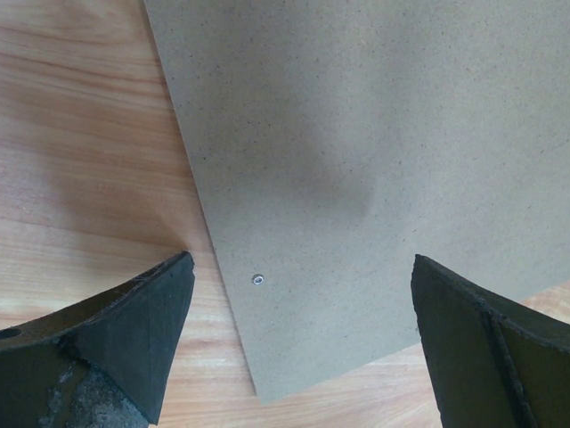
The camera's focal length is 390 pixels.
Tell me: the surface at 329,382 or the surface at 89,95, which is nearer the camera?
the surface at 89,95
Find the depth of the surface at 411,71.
around 14.3 cm
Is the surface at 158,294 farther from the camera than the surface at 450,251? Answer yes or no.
no
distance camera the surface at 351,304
around 19.5 cm
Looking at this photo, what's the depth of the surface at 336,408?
around 24.2 cm
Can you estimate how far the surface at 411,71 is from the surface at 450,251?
around 10.0 cm
